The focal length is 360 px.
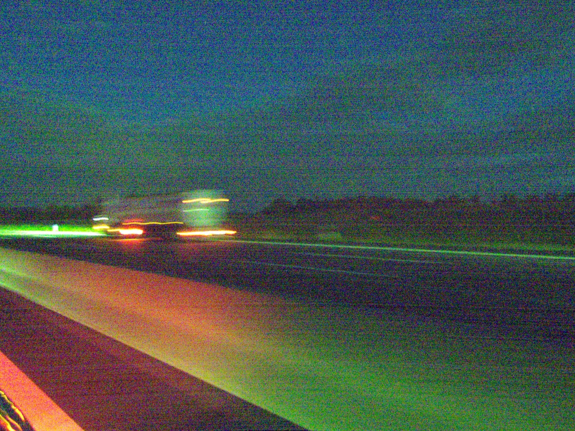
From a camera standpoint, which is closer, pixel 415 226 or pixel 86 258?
pixel 86 258

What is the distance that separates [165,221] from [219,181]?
564cm

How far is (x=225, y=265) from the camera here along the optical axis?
12065 mm

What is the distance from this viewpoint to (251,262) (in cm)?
1271

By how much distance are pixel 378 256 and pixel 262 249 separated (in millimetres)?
5959

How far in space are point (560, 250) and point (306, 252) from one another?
37.3ft

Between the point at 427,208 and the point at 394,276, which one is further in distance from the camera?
the point at 427,208

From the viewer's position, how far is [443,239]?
23.1 m

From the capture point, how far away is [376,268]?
10859 mm

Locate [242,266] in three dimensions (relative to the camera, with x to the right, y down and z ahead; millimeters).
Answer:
(-1502, 1636, 11870)

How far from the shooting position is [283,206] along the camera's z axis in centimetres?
4022

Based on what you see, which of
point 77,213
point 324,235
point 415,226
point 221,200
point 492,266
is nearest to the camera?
point 492,266

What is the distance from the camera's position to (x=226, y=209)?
22.5 m

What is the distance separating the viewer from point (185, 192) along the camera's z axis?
77.4 feet

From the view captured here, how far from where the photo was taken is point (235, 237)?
22.9m

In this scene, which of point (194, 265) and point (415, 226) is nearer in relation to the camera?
point (194, 265)

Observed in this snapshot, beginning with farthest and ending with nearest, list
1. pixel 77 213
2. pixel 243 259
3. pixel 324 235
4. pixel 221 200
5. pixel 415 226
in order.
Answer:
pixel 77 213
pixel 324 235
pixel 415 226
pixel 221 200
pixel 243 259

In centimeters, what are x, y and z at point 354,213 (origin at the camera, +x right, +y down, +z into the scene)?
(634, -18, 3430)

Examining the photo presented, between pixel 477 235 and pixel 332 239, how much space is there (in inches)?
346

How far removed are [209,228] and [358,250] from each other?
9.97m

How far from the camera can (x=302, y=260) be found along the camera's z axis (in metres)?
13.3

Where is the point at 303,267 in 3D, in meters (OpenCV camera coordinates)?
(0.50, 1.58, 11.13)

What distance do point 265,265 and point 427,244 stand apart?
11895 mm
